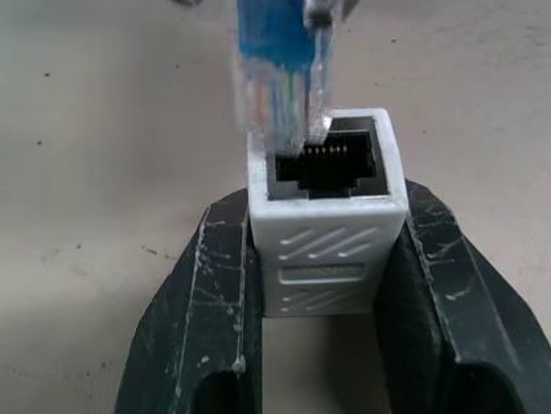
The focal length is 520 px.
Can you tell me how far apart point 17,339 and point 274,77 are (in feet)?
0.212

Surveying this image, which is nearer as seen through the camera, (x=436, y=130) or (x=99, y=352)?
(x=99, y=352)

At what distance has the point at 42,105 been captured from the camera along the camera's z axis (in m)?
0.117

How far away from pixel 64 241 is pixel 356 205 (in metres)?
0.059

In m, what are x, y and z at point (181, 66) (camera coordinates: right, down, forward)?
(-0.022, -0.033, 0.121)

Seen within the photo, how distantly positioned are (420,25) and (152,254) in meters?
0.086

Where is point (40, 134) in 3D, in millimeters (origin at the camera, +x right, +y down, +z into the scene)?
(-52, -16, 112)

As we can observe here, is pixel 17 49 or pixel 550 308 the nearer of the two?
pixel 550 308

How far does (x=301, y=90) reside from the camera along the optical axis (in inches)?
2.39

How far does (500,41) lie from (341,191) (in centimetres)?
7.8

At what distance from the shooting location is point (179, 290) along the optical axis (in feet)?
0.225

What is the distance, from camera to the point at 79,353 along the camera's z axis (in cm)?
8.7

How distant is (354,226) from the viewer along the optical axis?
7.0 cm

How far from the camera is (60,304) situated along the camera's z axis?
3.60 inches

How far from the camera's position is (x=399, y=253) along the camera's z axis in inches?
2.92

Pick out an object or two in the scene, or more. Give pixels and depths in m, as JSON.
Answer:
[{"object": "white coupler", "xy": [324, 217], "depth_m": 0.069}]

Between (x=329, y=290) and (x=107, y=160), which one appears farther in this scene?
(x=107, y=160)

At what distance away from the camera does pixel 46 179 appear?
0.346ft
